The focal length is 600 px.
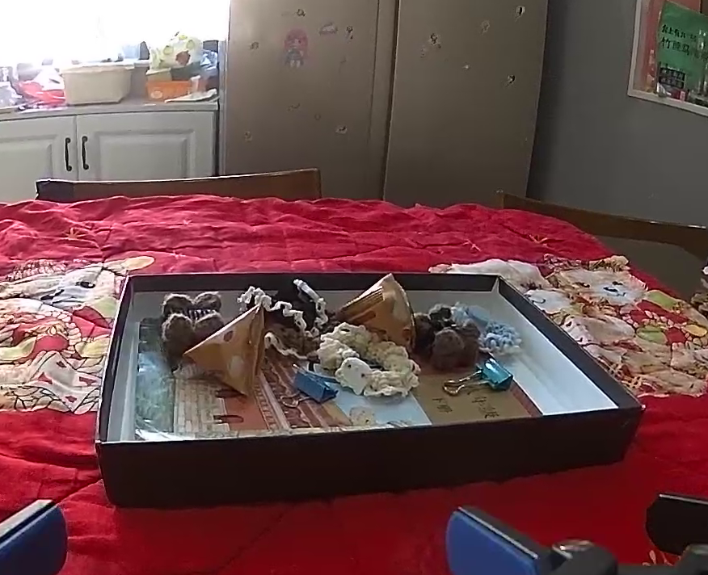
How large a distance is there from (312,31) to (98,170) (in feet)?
2.773

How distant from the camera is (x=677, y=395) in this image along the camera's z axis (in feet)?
1.473

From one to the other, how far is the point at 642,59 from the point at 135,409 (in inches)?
59.22

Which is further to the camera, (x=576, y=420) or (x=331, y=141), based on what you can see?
(x=331, y=141)

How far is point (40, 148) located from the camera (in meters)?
1.740

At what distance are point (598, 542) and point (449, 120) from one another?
1519 mm

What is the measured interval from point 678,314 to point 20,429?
2.101 feet

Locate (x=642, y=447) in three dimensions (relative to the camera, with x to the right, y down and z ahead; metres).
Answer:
(0.202, 0.103, 0.371)

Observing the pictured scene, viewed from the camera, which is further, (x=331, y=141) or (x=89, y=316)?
(x=331, y=141)

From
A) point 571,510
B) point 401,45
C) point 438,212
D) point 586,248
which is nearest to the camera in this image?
point 571,510

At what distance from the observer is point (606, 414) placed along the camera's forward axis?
0.333m

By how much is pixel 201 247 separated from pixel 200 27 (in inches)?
71.00

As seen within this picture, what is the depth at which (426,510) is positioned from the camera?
298 mm

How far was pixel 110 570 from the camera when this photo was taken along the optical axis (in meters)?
0.232

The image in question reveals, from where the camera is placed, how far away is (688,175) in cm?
123.4

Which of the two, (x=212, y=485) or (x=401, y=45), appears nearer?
(x=212, y=485)

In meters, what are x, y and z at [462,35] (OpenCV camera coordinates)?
(0.323, -0.714, 1.590)

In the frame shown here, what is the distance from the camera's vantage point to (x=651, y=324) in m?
0.579

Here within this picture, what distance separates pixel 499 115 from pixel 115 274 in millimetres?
1413

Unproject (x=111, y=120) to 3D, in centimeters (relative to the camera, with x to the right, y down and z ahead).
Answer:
(-75.7, -55.8, 178.2)

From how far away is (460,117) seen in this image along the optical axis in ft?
5.489

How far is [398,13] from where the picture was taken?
5.008 ft

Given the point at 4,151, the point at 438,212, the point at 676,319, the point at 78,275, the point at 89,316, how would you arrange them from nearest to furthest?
the point at 89,316, the point at 78,275, the point at 676,319, the point at 438,212, the point at 4,151
